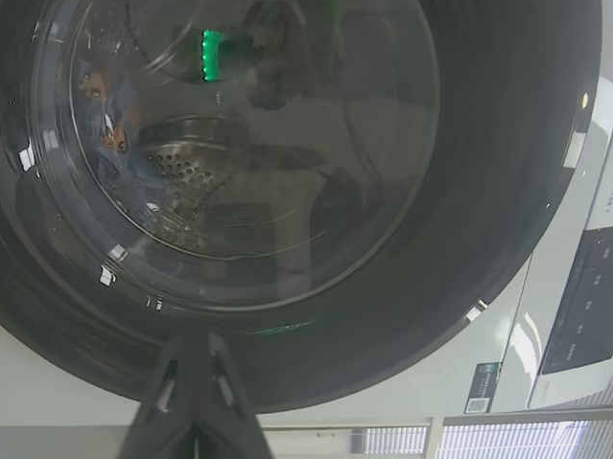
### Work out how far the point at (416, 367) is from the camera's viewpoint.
Around 0.438 m

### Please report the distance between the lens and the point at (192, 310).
Around 0.380 m

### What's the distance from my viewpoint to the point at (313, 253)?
Around 0.392 m

